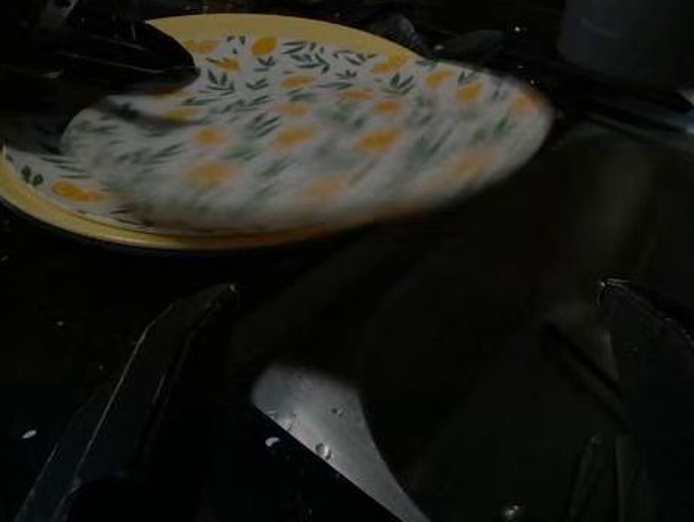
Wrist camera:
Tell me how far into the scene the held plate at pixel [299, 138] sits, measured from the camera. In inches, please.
9.8
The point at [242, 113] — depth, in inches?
10.9
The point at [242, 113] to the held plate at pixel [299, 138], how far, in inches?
1.7
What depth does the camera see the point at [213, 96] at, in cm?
29.1
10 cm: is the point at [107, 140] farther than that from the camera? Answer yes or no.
yes
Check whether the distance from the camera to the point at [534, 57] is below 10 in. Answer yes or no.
no
